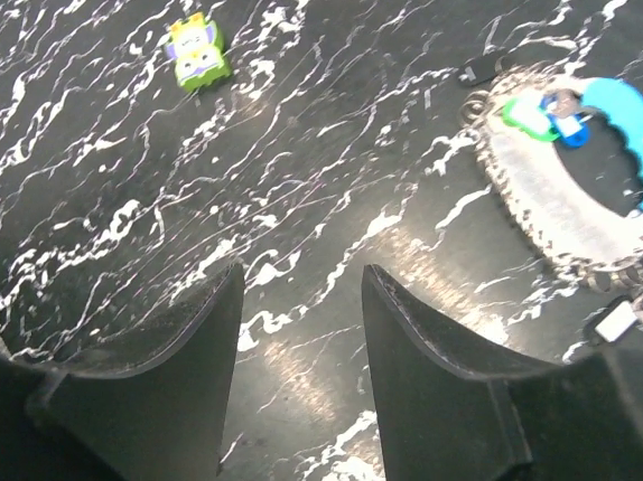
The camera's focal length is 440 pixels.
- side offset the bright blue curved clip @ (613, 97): 241 mm right
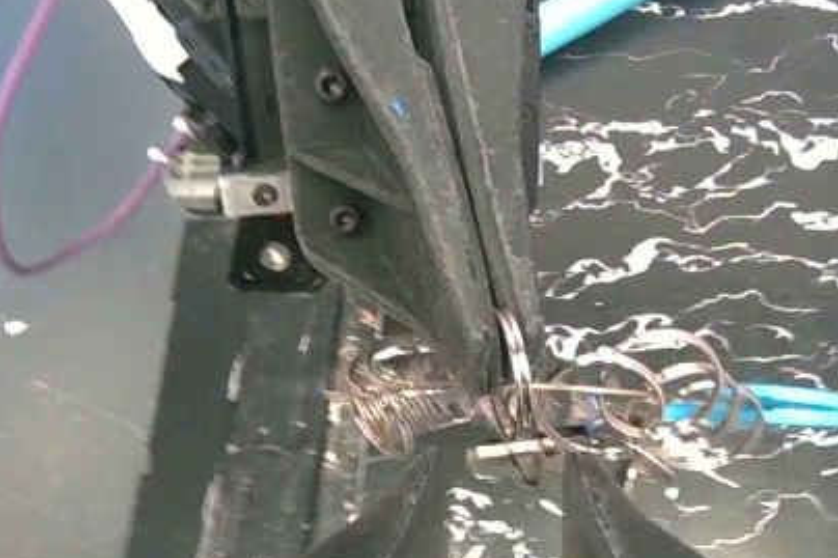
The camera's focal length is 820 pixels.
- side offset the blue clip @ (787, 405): 170 mm right
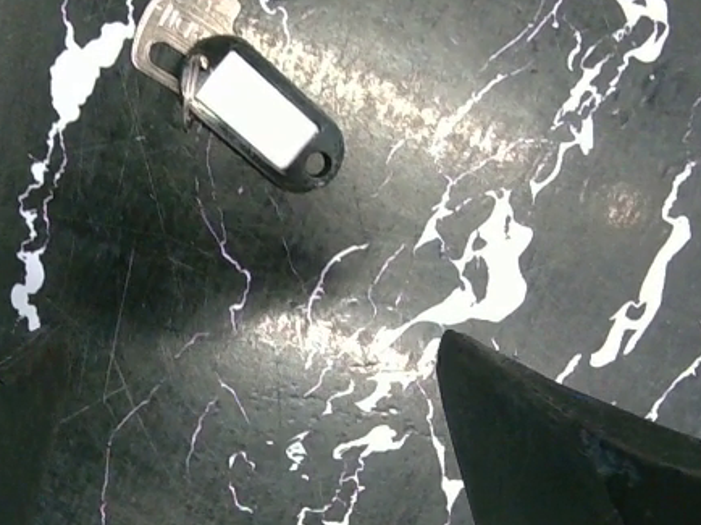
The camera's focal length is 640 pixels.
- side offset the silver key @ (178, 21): 18 mm left
